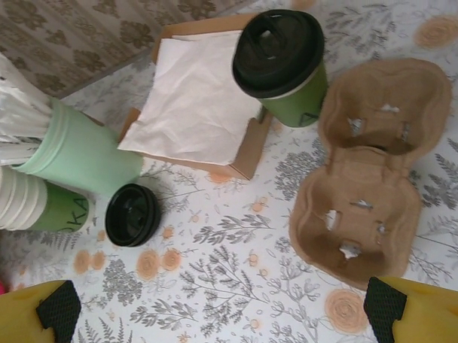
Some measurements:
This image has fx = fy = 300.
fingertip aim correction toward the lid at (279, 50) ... right by 54mm, up by 66mm
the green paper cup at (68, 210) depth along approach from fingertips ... 327mm
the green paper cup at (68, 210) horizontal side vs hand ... left
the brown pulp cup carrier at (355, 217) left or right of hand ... right
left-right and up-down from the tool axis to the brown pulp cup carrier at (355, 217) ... right by 138mm, down by 88mm
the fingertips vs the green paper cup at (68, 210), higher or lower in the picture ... lower
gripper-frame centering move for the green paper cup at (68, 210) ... left by 234mm, down by 166mm
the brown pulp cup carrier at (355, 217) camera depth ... 297mm
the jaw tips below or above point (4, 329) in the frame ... above
